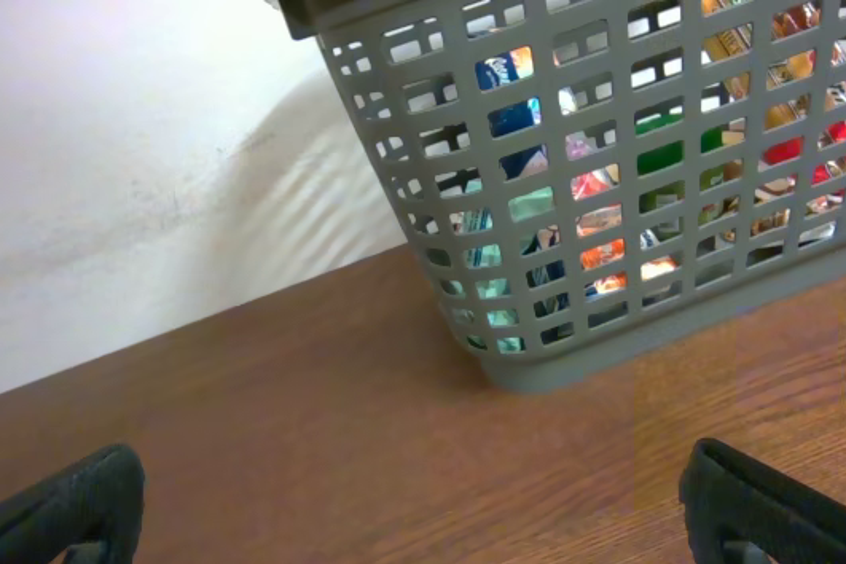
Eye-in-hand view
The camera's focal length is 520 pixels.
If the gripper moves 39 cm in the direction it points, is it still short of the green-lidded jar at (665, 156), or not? no
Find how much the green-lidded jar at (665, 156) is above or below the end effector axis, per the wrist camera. up 1.4 cm
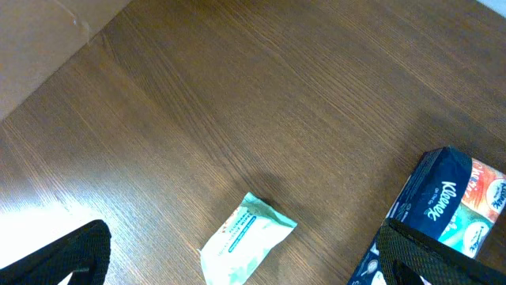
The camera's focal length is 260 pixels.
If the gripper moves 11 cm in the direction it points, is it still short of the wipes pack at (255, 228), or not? yes
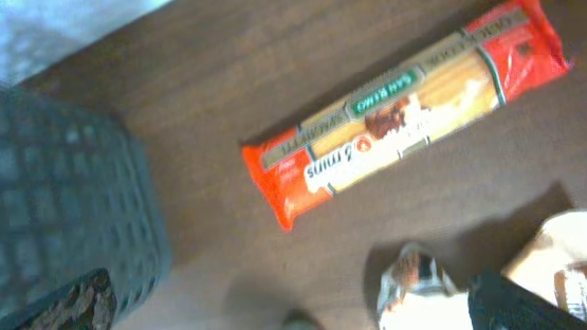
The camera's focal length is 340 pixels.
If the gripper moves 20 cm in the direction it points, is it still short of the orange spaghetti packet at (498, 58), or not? yes
